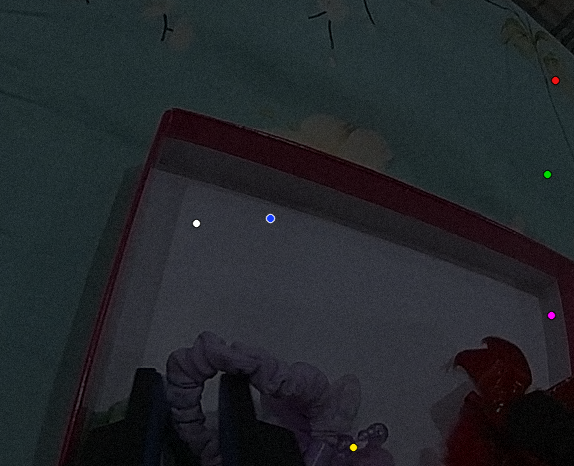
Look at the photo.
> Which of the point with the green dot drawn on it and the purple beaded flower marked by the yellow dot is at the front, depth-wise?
the purple beaded flower marked by the yellow dot
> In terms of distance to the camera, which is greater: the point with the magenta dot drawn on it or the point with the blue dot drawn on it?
the point with the magenta dot drawn on it
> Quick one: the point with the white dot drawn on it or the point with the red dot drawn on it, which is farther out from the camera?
the point with the red dot drawn on it
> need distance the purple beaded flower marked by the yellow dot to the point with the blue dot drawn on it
approx. 9.3 cm
